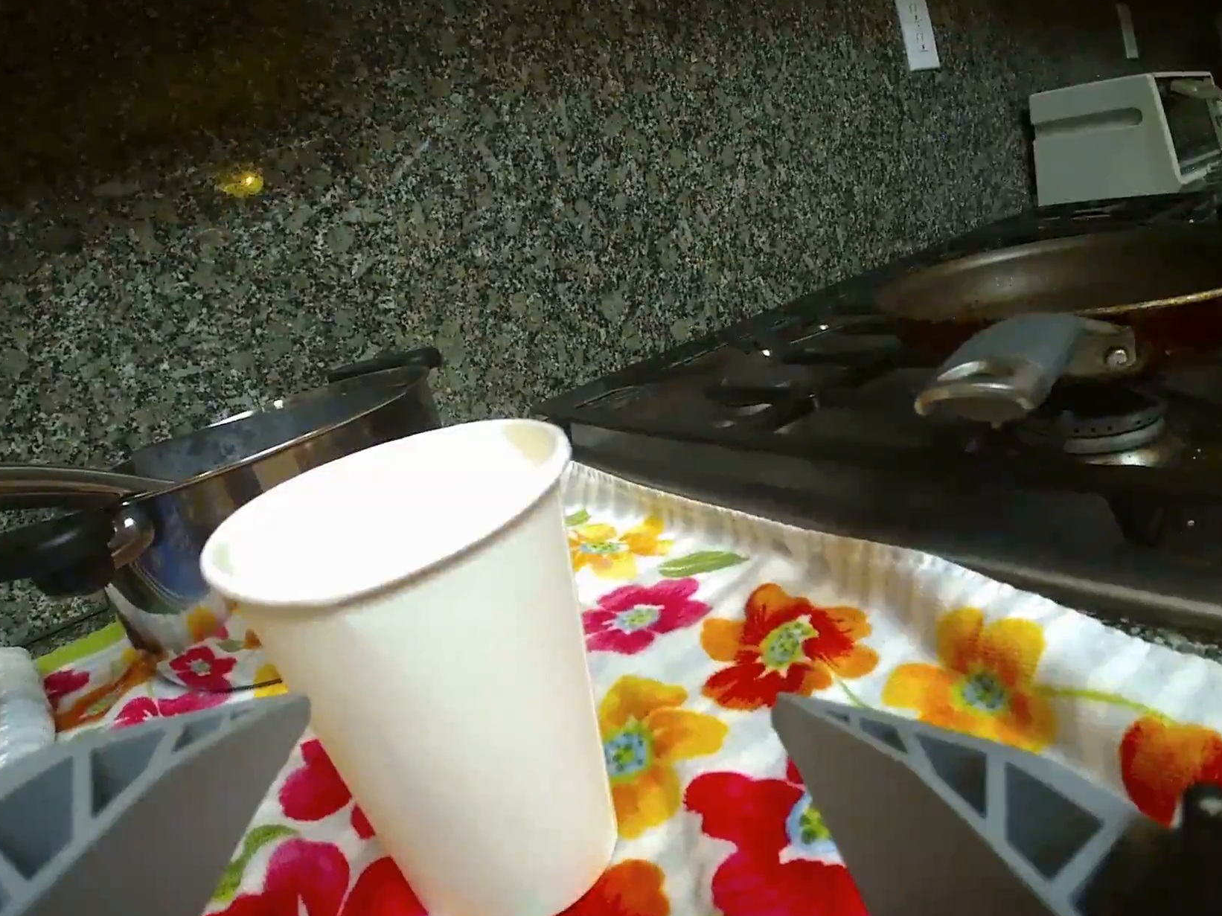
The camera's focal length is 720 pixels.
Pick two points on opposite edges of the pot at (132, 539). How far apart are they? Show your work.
True size ≈ 9.3 cm
Opposite edges: (136, 451), (180, 651)
Apparent size = sqrt((180 - 136)^2 + (651 - 451)^2) = 205 px
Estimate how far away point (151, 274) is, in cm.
49.7
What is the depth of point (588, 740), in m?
0.166
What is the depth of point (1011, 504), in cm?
26.3
